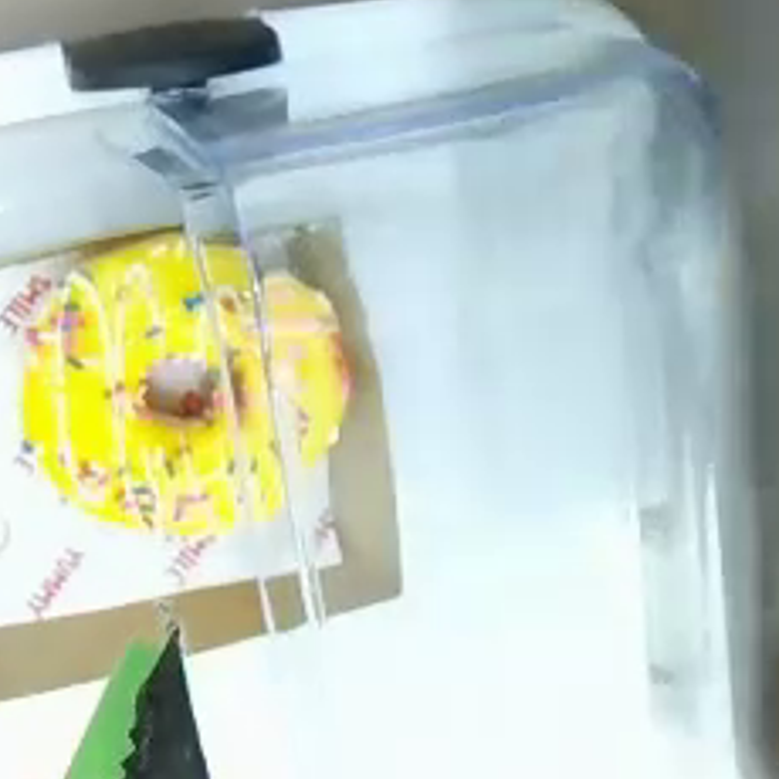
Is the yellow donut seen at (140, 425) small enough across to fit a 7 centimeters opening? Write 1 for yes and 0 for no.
0
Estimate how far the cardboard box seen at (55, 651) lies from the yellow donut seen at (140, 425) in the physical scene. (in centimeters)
I get 8.4 centimeters.
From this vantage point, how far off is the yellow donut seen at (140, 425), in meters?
0.335 meters from the camera.
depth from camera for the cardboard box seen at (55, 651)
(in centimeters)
About 35.4 centimeters from the camera.
